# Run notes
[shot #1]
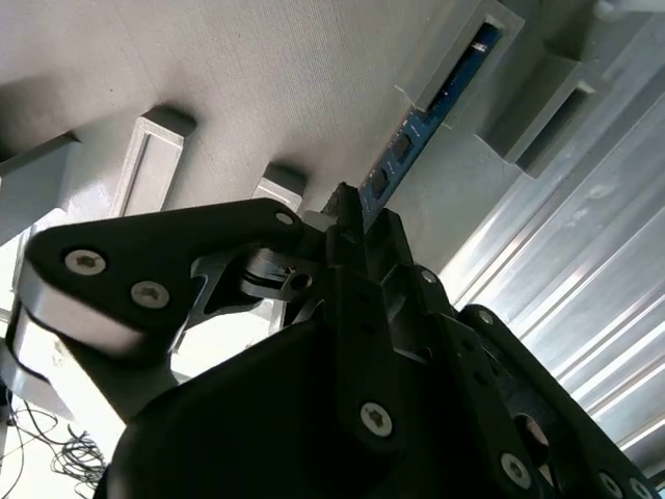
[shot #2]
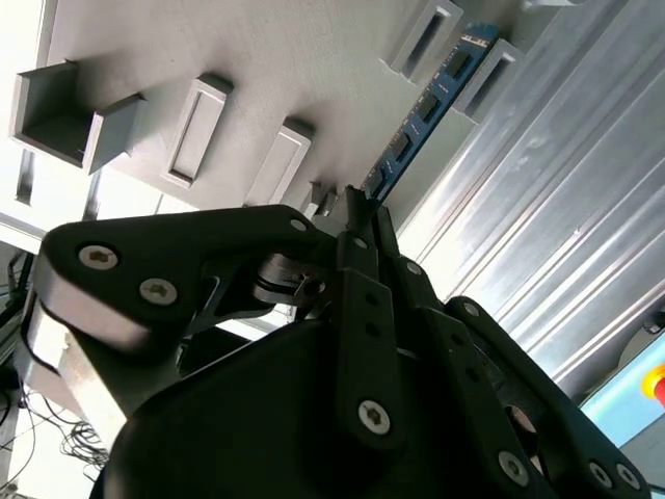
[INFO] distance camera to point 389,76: 8 inches
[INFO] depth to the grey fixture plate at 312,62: 8 inches
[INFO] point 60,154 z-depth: 8 inches
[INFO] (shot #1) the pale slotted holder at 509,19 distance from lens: 5 inches
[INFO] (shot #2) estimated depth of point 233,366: 3 inches
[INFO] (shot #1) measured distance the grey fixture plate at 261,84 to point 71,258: 4 inches
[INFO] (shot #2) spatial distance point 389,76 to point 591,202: 6 inches
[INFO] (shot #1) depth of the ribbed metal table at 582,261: 8 inches
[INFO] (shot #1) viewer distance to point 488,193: 7 inches
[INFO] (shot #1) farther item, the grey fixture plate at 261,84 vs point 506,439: the grey fixture plate at 261,84
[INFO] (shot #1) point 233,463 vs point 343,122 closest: point 233,463
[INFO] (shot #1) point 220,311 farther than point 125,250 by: 1 inch
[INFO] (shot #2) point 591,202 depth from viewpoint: 10 inches
